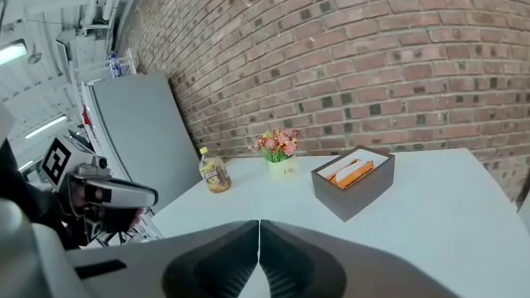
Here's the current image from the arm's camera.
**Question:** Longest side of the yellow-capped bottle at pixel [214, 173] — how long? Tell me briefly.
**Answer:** The object referred to as the yellow-capped bottle at pixel [214, 173] is roughly 20.3 centimeters long.

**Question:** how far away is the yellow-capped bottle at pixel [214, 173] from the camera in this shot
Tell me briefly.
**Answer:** From the viewpoint of this photo, the yellow-capped bottle at pixel [214, 173] is 59.5 centimeters away.

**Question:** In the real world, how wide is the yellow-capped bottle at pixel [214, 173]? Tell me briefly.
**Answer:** The yellow-capped bottle at pixel [214, 173] is roughly 10.4 centimeters across.

